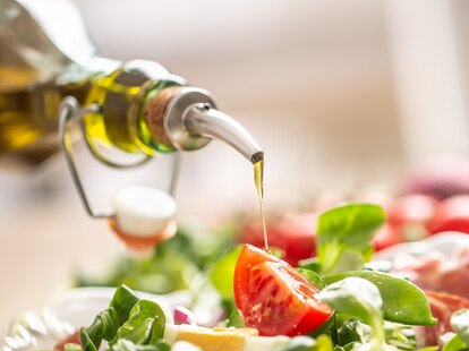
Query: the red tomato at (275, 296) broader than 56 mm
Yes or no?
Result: No
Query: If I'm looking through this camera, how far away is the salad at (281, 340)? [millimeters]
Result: Approx. 489 mm
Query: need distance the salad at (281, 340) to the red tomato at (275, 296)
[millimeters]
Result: Approx. 33 mm
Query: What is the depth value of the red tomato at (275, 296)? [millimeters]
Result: Approx. 518 mm
